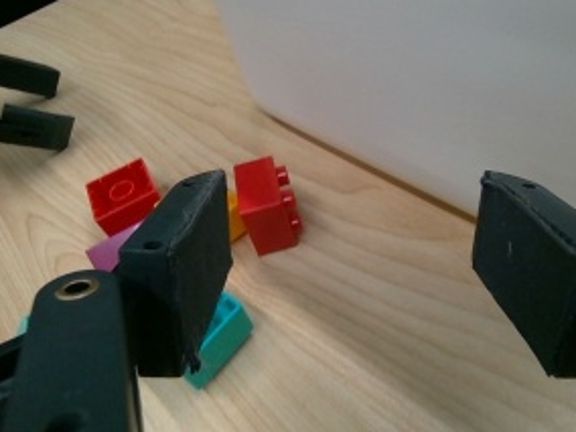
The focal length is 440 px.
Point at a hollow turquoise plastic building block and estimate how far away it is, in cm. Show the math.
Pixel: (230, 329)
Edge pixels: (202, 388), (241, 303)
Span in pixels = √((241 - 202)² + (388 - 303)²) = 94 px
Physical span ≈ 3.7 cm
Distance from the camera = focal length · physical span / span in pixels = 440 · 3.7 / 94 = 17.3 cm
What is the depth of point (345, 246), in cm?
20.1
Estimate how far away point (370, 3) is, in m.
0.147
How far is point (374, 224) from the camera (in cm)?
20.7
